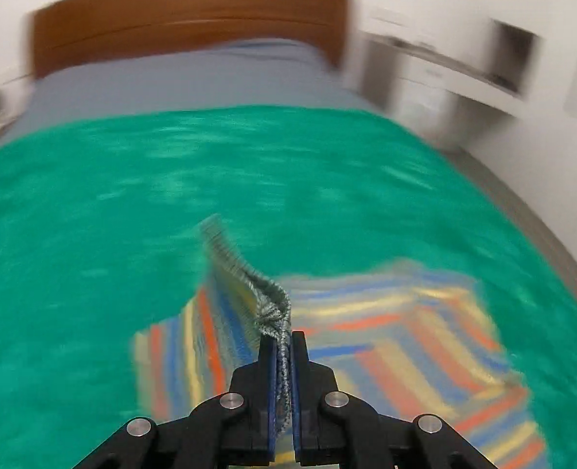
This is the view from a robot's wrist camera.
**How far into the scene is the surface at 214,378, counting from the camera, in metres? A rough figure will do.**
That's 0.25 m.

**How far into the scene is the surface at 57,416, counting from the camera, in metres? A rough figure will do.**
That's 0.19 m.

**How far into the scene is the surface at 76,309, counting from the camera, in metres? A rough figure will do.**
That's 0.29 m.

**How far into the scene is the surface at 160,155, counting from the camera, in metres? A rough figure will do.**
That's 0.59 m.

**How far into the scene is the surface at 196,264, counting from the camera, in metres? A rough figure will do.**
That's 0.37 m.

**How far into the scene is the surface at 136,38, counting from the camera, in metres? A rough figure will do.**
That's 1.13 m.

